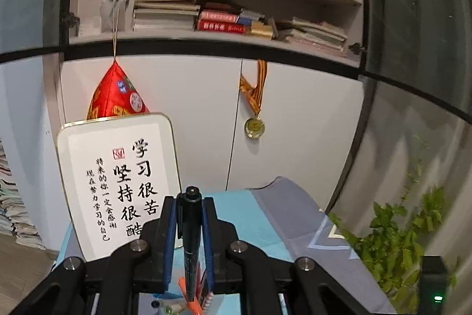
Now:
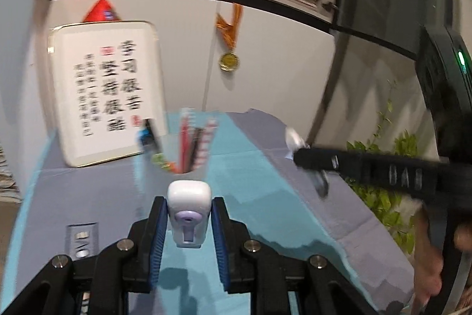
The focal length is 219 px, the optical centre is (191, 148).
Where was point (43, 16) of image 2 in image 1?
[55, 80]
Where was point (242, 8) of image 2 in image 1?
[267, 65]
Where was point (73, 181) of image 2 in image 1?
hidden
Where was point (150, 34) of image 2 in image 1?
[165, 128]
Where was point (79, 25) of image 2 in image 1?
[89, 123]
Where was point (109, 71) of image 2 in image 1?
[123, 177]
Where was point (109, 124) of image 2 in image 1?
[126, 230]
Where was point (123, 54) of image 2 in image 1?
[137, 155]
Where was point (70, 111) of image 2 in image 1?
[85, 219]
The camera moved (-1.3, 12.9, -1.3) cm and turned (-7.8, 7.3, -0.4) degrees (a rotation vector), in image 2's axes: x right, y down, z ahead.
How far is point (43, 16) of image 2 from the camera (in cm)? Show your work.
Same point in image 1: (55, 80)
Lens distortion: too large to triangulate
Estimated depth: about 45.0 cm
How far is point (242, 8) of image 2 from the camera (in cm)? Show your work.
Same point in image 1: (267, 65)
Lens distortion: too large to triangulate
Estimated depth: about 58.2 cm
